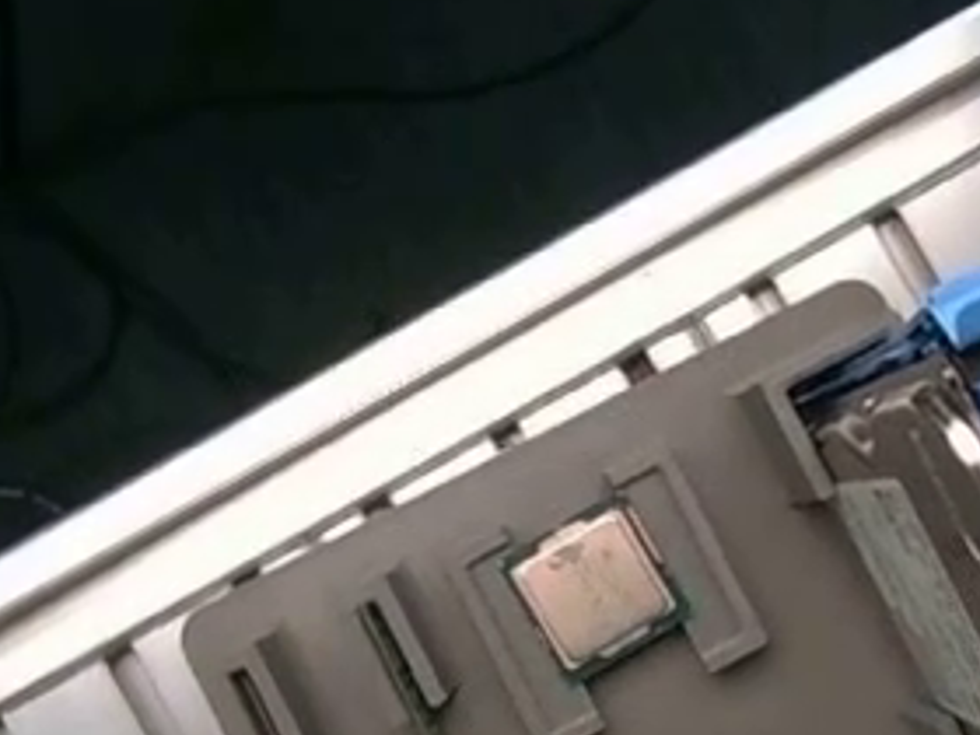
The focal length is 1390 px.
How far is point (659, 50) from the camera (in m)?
1.222
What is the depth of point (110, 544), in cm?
37.1
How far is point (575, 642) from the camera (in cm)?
35.4
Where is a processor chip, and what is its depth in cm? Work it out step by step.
Position in the image: (593, 586)
Opposite edges: (563, 527), (626, 652)
Size in the image = √((626 - 563)² + (652 - 527)²) = 140 px
Physical size ≈ 3.6 cm
Distance = focal length · physical size / size in the image = 1390 · 3.6 / 140 = 35.7 cm
